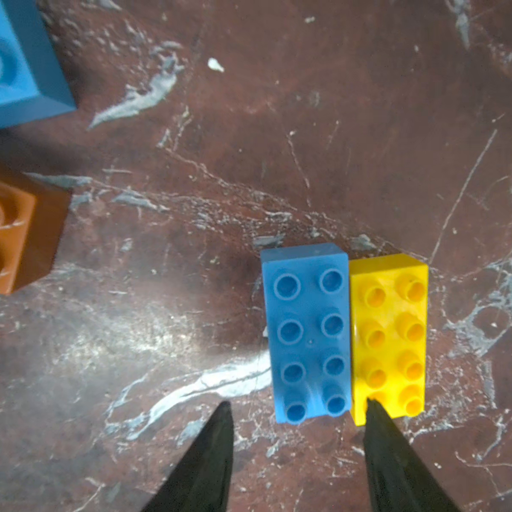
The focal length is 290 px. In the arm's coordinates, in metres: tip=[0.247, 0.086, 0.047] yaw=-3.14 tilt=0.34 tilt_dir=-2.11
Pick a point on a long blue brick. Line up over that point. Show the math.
Long blue brick: at (310, 332)
Spot straight below the gripper: (292, 385)
Offset right in the image ≈ 0.007 m
Offset up in the image ≈ 0.019 m
Image right, in the arm's axes = (cos(yaw), sin(yaw)) = (cos(-3.14), sin(-3.14)) = (-1.000, -0.002)
Image up, in the arm's axes = (-sin(yaw), cos(yaw)) = (0.002, -1.000)
Move = offset right × image right + offset up × image up = 0.007 × (-1.000, -0.002) + 0.019 × (0.002, -1.000) = (-0.007, -0.019) m
New position = tip + move = (0.247, 0.086) + (-0.007, -0.019) = (0.240, 0.067) m
Distance to move = √((-0.007)² + (-0.019)²) = 0.02025 m
Lined up already (within 0.02 m)? 0.02025 ≥ 0.02, so no
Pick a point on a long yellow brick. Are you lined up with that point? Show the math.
Long yellow brick: at (389, 337)
Spot straight below the gripper: (292, 385)
Offset right in the image ≈ 0.040 m
Offset up in the image ≈ 0.015 m
Image right, in the arm's axes = (cos(yaw), sin(yaw)) = (cos(-3.14), sin(-3.14)) = (-1.000, -0.002)
Image up, in the arm's axes = (-sin(yaw), cos(yaw)) = (0.002, -1.000)
Move = offset right × image right + offset up × image up = 0.040 × (-1.000, -0.002) + 0.015 × (0.002, -1.000) = (-0.040, -0.015) m
New position = tip + move = (0.247, 0.086) + (-0.040, -0.015) = (0.207, 0.071) m
Distance to move = √((-0.040)² + (-0.015)²) = 0.043 m
Lined up (within 0.02 m)? 0.043 ≥ 0.02, so no
